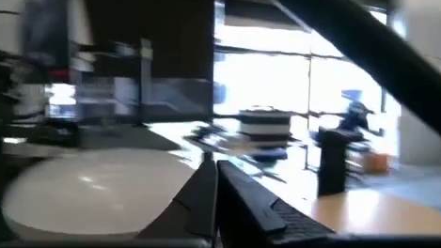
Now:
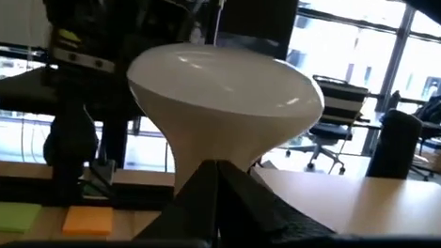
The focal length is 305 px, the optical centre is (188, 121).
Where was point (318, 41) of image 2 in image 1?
[240, 73]
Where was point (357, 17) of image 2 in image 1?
[269, 47]
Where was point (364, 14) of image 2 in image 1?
[275, 45]
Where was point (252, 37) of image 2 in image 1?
[178, 78]
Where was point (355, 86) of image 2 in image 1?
[283, 111]
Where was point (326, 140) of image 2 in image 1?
[266, 163]
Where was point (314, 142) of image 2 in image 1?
[257, 168]
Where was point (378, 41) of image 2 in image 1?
[290, 66]
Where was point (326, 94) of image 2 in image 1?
[259, 122]
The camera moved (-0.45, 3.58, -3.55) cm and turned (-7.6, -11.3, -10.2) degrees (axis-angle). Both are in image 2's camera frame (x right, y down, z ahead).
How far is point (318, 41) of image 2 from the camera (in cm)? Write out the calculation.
Match in image 1: (240, 73)
Lens distortion: small
With the camera's turn undone = (240, 73) rotated by (7.6, 11.3, 10.2) degrees = (320, 43)
Disparity in x = 320 - 318 = 2 px, too small to triangulate
Depth: about 345.2 cm
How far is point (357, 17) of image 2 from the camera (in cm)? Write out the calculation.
Match in image 1: (269, 47)
Lens distortion: small
With the camera's turn undone = (269, 47) rotated by (7.6, 11.3, 10.2) degrees = (360, 18)
Disparity in x = 360 - 357 = 3 px, too small to triangulate
Depth: about 343.1 cm
